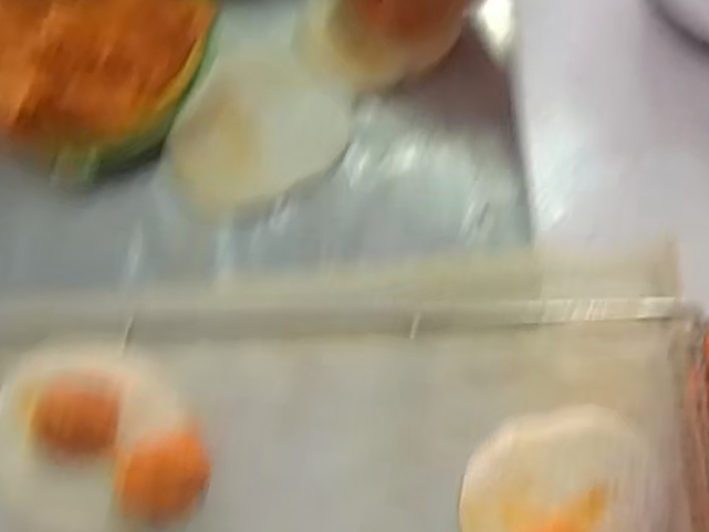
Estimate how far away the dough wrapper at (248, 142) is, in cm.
42.8
